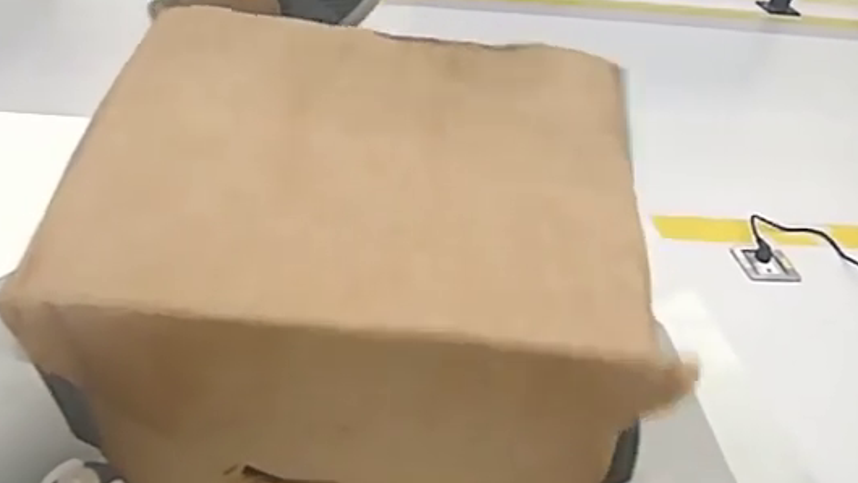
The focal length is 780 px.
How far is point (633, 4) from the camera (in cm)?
303.3
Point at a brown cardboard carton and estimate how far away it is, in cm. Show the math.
Pixel: (337, 282)
Edges: (22, 265), (674, 398)
Span in the image = √((674 − 22)² + (398 − 265)²) = 665 px
Real span ≈ 7.6 cm
Depth = focal length × real span ÷ span in the image = 780 × 7.6 ÷ 665 = 8.9 cm
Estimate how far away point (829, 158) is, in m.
2.136
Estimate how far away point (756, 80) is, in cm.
250.9
